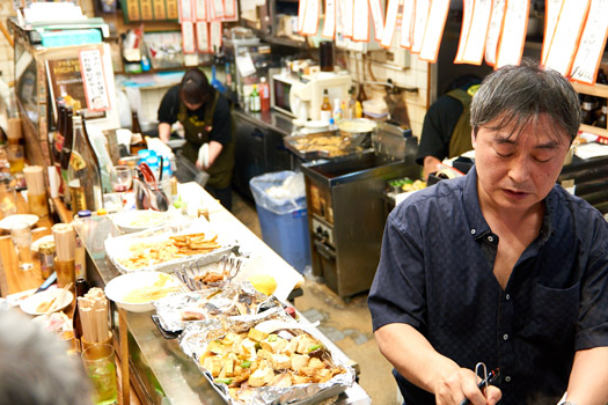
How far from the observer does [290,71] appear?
6.15 metres

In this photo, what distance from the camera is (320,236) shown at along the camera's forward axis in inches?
196

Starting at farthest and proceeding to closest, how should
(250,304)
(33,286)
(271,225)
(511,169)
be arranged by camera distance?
(271,225) → (33,286) → (250,304) → (511,169)

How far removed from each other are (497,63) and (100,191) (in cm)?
219

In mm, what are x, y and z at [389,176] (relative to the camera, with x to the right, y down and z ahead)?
(676, -207, 4775)

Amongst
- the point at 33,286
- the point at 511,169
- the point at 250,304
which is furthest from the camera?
the point at 33,286

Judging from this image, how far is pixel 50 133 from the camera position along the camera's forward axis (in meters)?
3.79

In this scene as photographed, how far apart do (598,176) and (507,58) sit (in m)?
0.78

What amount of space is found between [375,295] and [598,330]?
638mm

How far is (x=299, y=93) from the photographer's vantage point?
18.4 ft

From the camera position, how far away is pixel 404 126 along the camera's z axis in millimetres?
5403

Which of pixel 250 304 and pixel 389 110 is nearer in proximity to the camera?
pixel 250 304

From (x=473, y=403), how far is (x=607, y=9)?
1964mm

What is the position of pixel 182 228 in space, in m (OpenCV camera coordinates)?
(-0.54, 0.11, 2.71)

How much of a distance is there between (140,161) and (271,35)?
3.72m

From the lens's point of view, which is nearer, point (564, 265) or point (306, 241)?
point (564, 265)

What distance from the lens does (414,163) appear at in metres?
4.81

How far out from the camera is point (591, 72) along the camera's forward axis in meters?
2.68

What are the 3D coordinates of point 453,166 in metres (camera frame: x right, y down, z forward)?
(0.84, -0.20, 3.38)

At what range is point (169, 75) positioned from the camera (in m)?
7.26

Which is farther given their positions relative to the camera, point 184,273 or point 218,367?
point 184,273

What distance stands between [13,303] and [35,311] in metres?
0.16

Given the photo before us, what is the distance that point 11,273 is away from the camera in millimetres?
3176
